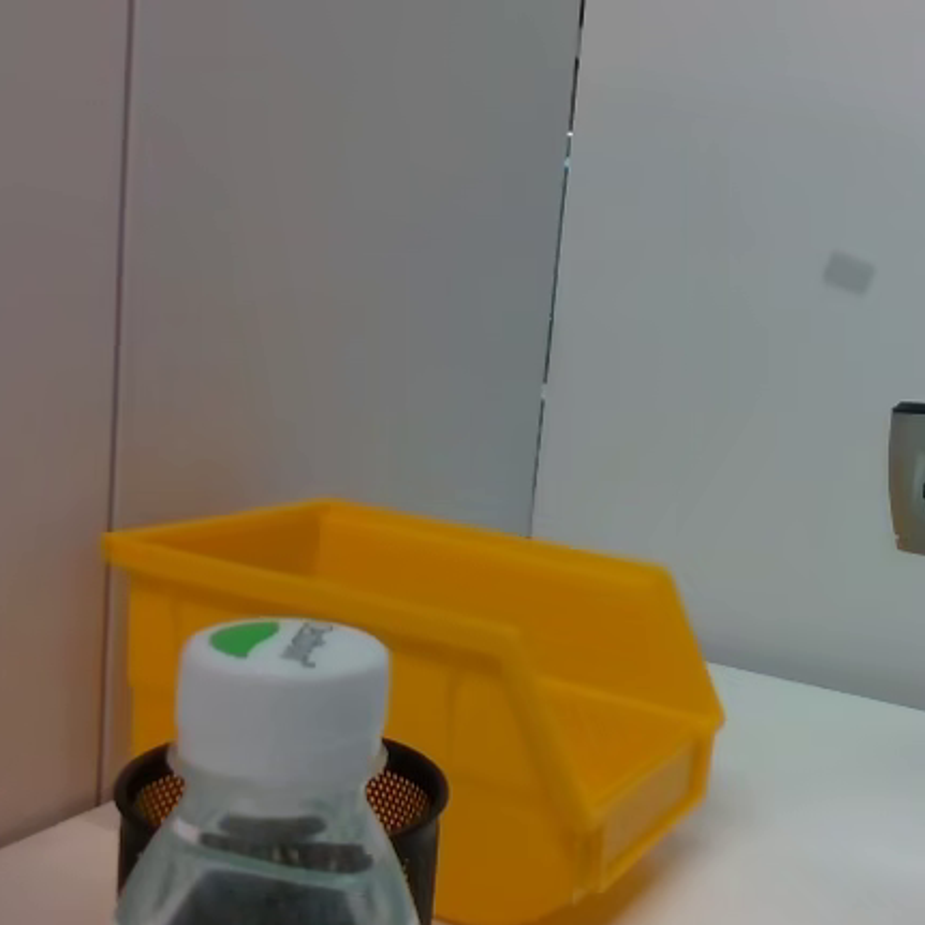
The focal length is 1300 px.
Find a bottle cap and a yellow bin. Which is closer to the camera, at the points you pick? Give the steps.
Bottle cap: pixel (282, 696), depth: about 19.4 cm
Yellow bin: pixel (606, 739), depth: about 56.8 cm
Compare the depths: 19.4 < 56.8
Answer: bottle cap
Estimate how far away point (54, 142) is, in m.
0.482
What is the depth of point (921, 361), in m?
0.823
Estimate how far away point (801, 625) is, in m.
0.875
